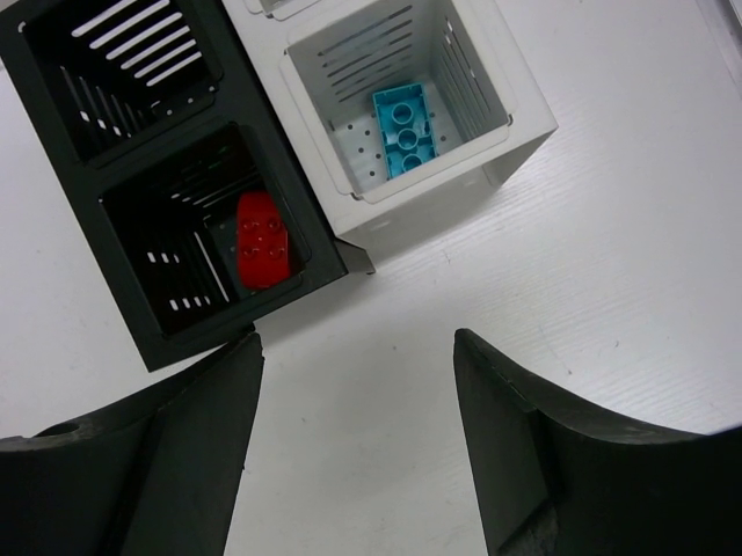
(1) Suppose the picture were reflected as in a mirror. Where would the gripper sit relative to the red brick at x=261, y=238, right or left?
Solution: left
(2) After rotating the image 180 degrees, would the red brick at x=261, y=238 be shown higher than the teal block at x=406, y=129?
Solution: yes
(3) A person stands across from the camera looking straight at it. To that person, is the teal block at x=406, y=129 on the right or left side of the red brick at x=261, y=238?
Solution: left
